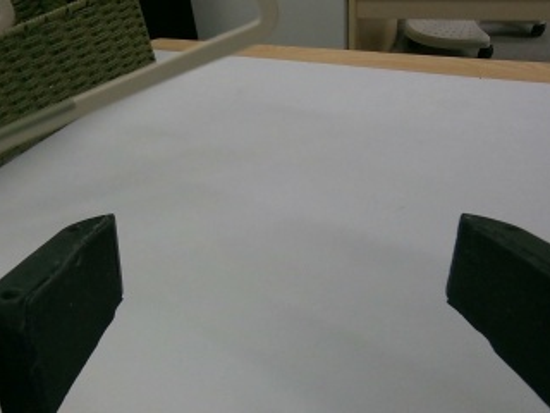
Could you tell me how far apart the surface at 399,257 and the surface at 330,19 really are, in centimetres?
Just about 144.3 cm.
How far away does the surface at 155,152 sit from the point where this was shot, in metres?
That's 0.382 m.
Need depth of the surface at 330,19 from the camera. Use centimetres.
About 146.5 cm.
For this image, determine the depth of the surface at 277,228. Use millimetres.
The camera is 279 mm from the surface at 277,228.
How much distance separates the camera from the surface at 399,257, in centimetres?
About 24.6 cm.
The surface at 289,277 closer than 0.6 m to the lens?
yes
